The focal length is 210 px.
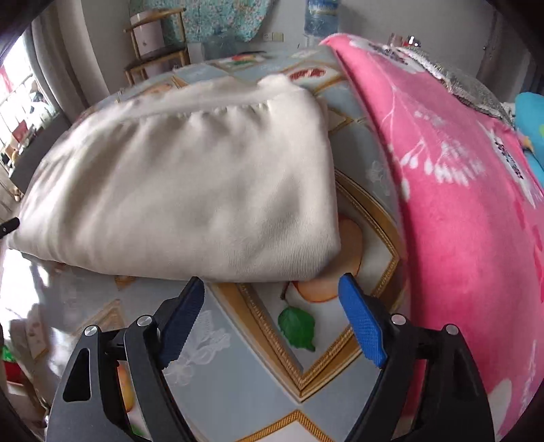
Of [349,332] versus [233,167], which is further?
[233,167]

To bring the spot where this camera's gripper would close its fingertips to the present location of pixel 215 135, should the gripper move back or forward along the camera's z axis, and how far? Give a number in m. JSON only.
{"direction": "forward", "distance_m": 0.034}

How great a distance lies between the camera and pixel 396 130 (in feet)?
0.65

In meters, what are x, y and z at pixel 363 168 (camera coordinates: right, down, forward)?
(0.080, -0.048, 0.161)

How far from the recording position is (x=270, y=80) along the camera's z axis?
0.830 feet

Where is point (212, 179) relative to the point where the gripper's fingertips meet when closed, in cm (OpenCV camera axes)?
(-4.1, -6.8, 1.2)

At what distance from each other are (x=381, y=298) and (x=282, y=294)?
64 mm

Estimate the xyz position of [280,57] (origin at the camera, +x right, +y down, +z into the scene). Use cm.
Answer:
(2.4, -37.4, 35.8)

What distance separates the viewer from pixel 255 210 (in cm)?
12.9

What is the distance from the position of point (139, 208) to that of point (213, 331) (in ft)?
0.32

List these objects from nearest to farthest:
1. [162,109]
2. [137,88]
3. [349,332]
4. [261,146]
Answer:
1. [349,332]
2. [261,146]
3. [162,109]
4. [137,88]

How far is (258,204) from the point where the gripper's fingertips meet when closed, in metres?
0.05

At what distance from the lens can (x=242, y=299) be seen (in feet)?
0.42

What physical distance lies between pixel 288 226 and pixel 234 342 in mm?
78

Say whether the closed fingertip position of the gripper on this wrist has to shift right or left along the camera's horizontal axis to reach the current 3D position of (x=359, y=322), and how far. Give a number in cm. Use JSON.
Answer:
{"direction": "right", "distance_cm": 4.0}

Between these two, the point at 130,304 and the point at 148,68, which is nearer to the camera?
the point at 130,304

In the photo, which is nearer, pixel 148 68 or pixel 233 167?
pixel 233 167

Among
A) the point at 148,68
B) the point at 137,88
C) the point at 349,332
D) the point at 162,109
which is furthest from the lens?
the point at 148,68

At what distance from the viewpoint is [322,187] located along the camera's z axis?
13.1 centimetres

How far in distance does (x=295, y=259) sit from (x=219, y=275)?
0.04m

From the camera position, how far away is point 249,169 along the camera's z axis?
0.15m

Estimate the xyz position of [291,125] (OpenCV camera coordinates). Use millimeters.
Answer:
(19, -86, 167)

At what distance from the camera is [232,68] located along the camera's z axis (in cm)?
34.1

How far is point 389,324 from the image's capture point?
0.07 metres

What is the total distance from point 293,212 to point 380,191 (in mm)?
81

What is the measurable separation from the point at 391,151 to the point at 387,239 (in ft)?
0.41

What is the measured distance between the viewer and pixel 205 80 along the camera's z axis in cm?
31.3
